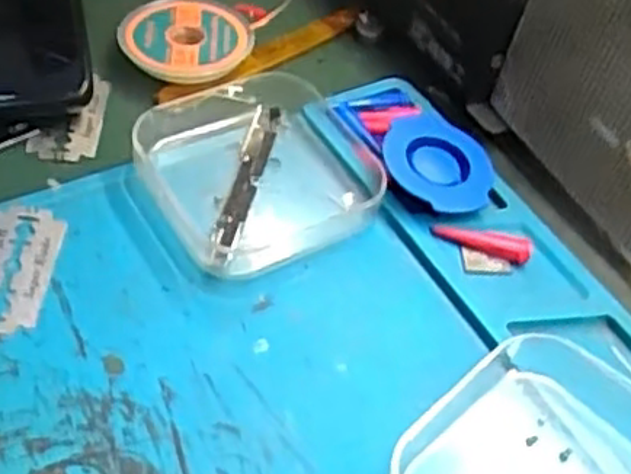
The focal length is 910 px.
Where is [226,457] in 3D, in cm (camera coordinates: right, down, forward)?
(-2.1, 5.2, 21.8)

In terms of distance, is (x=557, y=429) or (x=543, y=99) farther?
(x=543, y=99)

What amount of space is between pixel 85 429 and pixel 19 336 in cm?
3.3

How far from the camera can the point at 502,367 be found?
238 millimetres

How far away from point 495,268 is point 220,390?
0.289 ft

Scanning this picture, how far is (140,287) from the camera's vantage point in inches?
9.77

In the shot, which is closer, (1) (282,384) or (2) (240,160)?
(1) (282,384)

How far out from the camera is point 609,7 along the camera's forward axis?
254 millimetres

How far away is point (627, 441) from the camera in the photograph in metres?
0.231

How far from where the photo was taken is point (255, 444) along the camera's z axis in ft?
0.725

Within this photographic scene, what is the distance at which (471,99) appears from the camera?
0.989ft

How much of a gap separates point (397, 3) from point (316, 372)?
14.6 centimetres

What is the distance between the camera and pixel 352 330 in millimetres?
248

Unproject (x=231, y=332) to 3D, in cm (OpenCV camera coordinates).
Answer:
(-2.2, 2.5, 24.3)

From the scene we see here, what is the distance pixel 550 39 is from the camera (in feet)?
0.898

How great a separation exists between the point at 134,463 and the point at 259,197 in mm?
89

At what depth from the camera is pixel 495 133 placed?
30.0 centimetres

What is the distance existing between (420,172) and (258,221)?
5.1 centimetres

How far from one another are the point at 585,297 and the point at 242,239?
9.7 cm

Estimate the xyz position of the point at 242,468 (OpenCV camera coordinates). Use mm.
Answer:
(-18, 54, 217)

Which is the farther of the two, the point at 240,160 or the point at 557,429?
the point at 240,160
